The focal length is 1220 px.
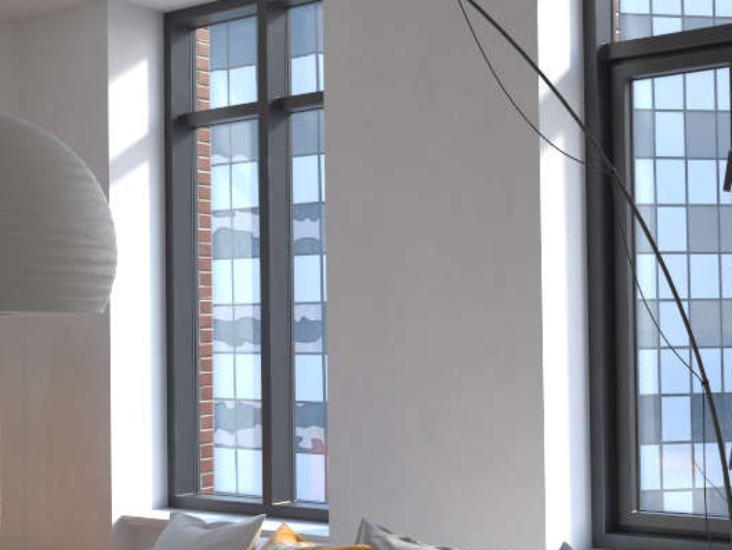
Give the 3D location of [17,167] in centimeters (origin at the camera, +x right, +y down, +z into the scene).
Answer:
(-68, -21, 247)

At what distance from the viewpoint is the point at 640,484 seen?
4555 mm

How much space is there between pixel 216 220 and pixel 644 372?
2364mm

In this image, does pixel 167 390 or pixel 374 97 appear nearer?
pixel 374 97

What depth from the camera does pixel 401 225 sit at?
4717 millimetres

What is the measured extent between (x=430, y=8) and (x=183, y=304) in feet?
6.92

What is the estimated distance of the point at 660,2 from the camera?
4.58m

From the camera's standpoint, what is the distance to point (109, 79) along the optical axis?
581 cm

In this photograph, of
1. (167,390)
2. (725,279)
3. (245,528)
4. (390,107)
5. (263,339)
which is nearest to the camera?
(245,528)

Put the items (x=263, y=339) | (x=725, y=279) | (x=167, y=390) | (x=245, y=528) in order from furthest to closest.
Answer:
(x=167, y=390)
(x=263, y=339)
(x=725, y=279)
(x=245, y=528)

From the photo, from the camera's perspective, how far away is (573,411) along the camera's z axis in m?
4.47

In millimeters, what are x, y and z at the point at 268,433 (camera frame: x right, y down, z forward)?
(-438, 717, 5570)

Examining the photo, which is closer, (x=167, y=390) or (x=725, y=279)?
(x=725, y=279)

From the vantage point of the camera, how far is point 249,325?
5.84 m

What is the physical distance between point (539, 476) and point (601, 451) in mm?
355

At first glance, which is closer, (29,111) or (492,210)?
(492,210)

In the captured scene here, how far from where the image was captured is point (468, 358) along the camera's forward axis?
4.50 m

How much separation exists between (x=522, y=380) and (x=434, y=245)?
0.63 metres

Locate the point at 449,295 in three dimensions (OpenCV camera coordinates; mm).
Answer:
(313, 75, 4567)

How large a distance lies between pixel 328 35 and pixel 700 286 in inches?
70.5

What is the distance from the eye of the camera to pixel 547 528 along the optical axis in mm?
4282

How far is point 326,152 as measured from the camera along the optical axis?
195 inches

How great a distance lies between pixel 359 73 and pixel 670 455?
1904mm
